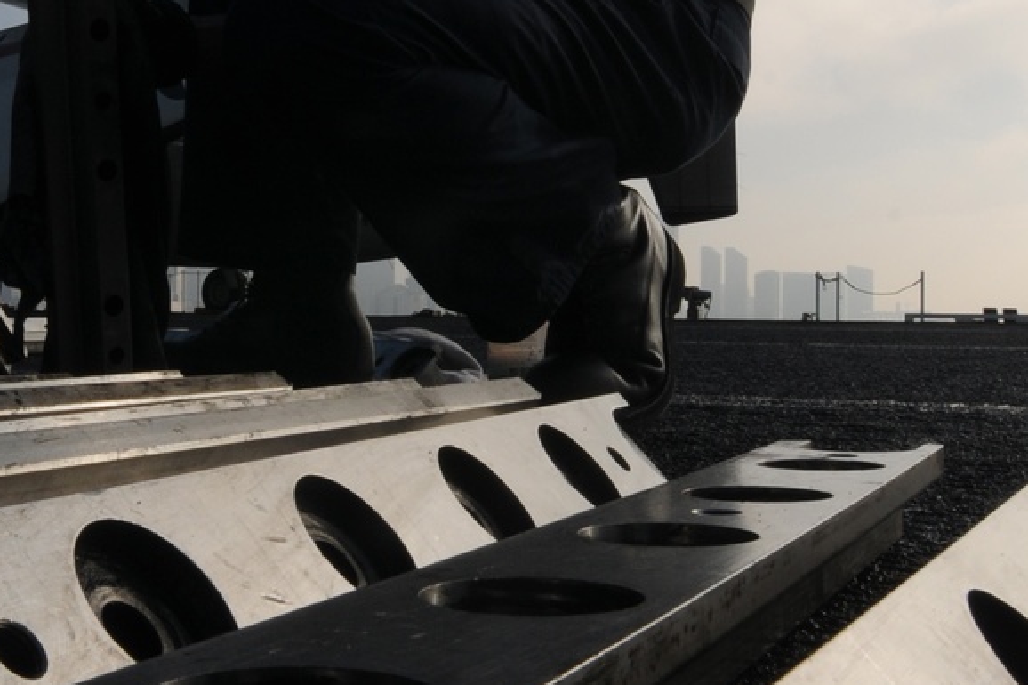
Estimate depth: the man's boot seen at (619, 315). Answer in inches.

about 83.2 in

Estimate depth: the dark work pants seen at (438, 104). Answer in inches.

about 71.3 in

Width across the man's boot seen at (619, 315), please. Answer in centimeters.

about 11.5 cm

